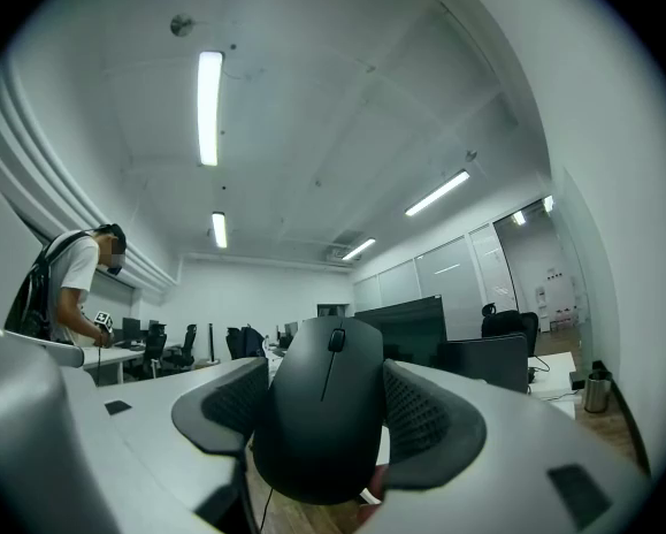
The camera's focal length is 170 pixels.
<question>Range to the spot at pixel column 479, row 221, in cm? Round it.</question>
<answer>301 cm</answer>
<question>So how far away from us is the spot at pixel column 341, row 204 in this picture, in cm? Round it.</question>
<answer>439 cm</answer>
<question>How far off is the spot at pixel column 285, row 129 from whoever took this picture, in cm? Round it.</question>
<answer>233 cm</answer>
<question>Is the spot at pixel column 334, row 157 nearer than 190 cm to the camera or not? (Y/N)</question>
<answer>N</answer>
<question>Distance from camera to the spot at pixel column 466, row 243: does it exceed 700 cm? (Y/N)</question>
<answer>N</answer>
